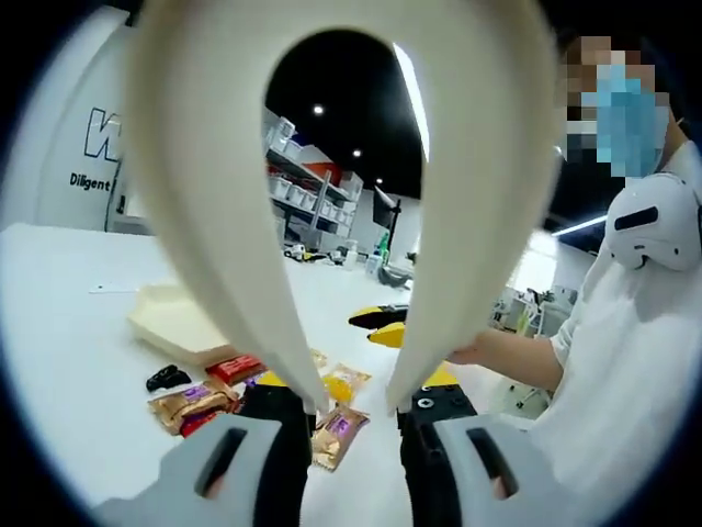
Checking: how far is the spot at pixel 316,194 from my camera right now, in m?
approx. 3.851 m

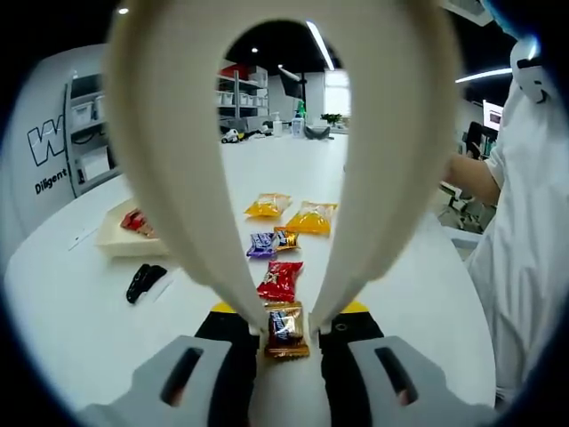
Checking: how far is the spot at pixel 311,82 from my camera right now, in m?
approx. 3.986 m

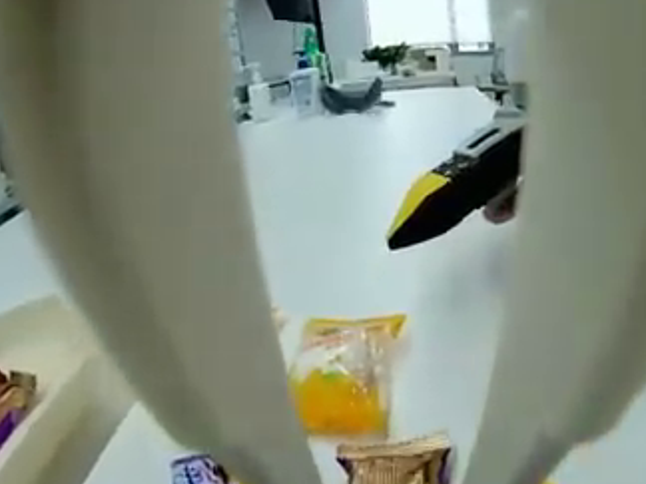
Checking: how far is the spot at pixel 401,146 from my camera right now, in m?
approx. 0.601 m

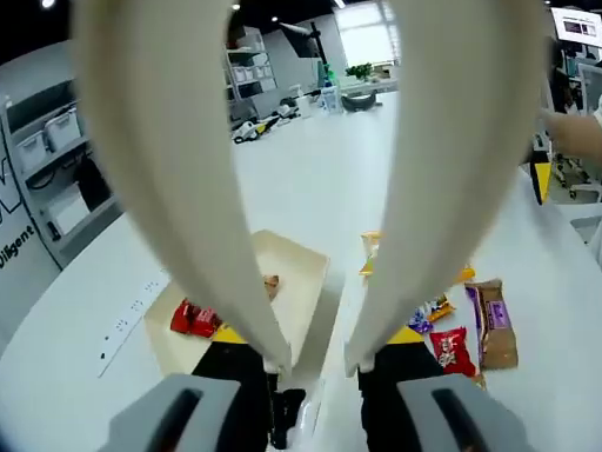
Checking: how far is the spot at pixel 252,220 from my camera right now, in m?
approx. 0.414 m

